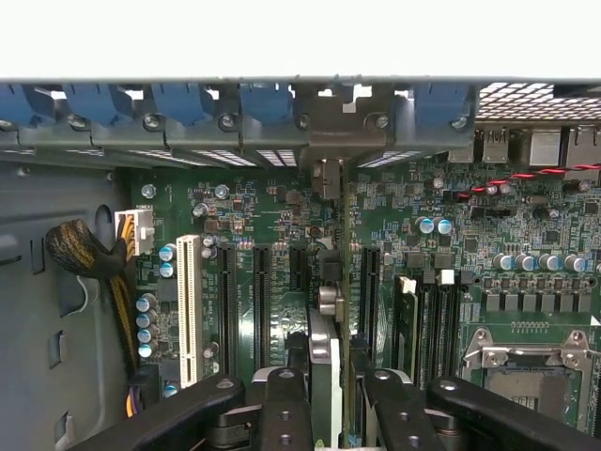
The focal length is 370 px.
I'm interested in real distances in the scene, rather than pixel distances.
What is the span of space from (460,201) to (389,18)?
15.3 cm

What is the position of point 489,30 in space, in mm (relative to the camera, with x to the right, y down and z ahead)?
(29, -30, 56)

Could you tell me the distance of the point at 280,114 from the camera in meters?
0.088

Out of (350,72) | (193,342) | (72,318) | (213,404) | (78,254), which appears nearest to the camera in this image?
(350,72)

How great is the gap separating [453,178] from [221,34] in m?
0.178

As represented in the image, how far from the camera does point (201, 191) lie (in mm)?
209

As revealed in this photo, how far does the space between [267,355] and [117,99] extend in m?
0.168

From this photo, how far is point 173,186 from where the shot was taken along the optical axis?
0.209m

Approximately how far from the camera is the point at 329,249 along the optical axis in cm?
20.8

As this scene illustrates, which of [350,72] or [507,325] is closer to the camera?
[350,72]

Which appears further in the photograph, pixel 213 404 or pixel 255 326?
pixel 255 326

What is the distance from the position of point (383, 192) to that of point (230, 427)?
14.9 centimetres

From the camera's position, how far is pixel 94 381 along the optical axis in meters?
0.187

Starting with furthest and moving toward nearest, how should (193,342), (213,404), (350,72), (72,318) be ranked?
(193,342), (72,318), (213,404), (350,72)

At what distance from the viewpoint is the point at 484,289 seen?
21.3 centimetres

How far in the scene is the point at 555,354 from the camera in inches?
8.43

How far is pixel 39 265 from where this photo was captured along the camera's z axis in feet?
0.485

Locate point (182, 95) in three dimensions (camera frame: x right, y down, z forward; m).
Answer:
(-0.027, -0.031, 0.084)

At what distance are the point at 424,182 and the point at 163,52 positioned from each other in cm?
17.5

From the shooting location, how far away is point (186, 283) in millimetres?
202

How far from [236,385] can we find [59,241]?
0.097 meters

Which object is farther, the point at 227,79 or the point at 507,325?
the point at 507,325

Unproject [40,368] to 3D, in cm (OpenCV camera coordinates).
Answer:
(-10.6, 5.7, 15.0)
